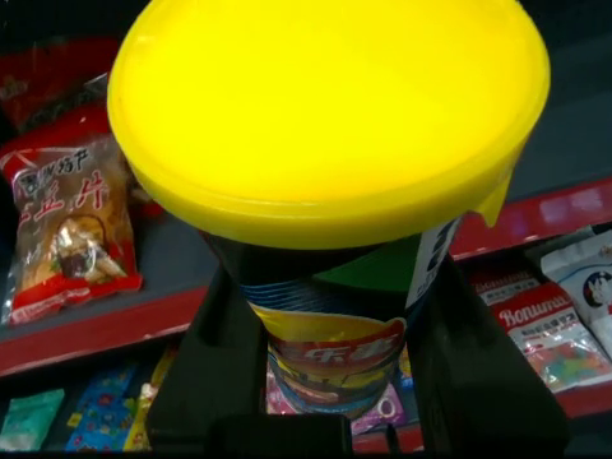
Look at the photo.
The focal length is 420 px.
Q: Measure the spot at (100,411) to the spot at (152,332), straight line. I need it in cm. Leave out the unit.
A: 55.6
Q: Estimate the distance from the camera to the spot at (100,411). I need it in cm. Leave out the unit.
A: 85.4
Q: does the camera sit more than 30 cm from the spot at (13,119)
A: yep
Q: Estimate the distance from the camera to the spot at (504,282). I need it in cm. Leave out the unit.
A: 78.1
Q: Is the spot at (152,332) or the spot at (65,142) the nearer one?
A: spot at (152,332)
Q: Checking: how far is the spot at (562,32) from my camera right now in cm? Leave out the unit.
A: 59.3
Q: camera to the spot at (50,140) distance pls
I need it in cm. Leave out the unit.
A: 52.9
